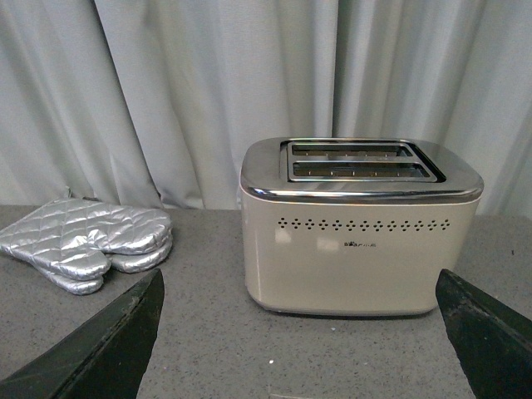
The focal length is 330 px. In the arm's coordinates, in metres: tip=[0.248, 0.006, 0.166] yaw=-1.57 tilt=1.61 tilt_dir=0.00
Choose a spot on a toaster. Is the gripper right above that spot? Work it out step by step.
Toaster: pixel (355, 222)
Spot straight below the gripper: below the image
Gap right in the image ≈ 0.076 m
Gap up in the image ≈ 0.203 m
Image right, in the arm's axes = (cos(yaw), sin(yaw)) = (cos(-1.57), sin(-1.57)) = (0.001, -1.000)
Image up, in the arm's axes = (-sin(yaw), cos(yaw)) = (1.000, 0.001)
Move = gap right × image right + gap up × image up = 0.076 × (0.001, -1.000) + 0.203 × (1.000, 0.001) = (0.203, -0.076) m
New position = tip + move = (0.248, 0.006) + (0.203, -0.076) = (0.451, -0.070) m
Length of the move = √(0.203² + (-0.076)²) = 0.217 m
Lined up (within 0.02 m)? 0.217 ≥ 0.02, so no
